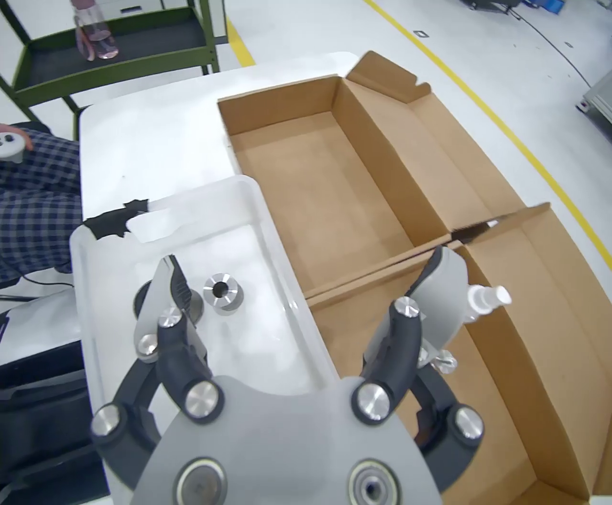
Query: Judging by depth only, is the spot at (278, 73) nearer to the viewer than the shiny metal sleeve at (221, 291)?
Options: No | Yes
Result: No
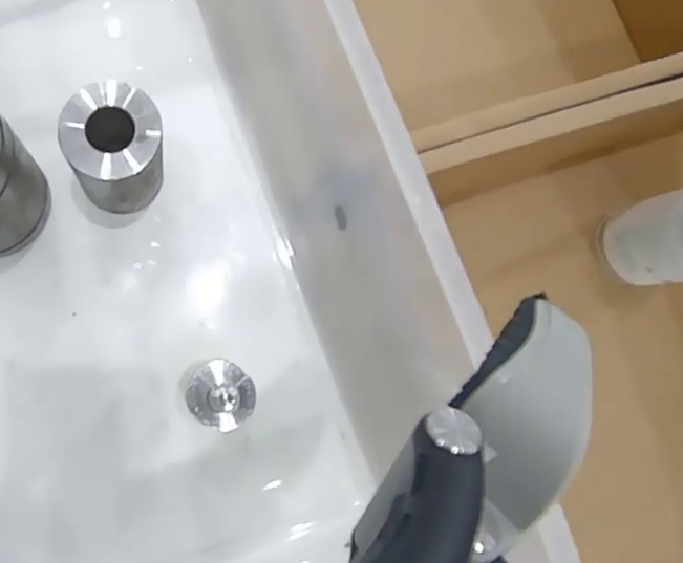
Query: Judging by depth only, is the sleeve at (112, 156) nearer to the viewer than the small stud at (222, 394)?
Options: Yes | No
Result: Yes
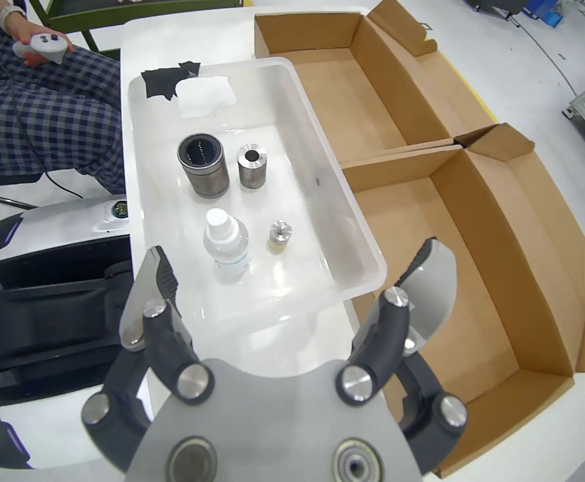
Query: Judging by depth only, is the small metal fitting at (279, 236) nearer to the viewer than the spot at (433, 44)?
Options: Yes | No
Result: Yes
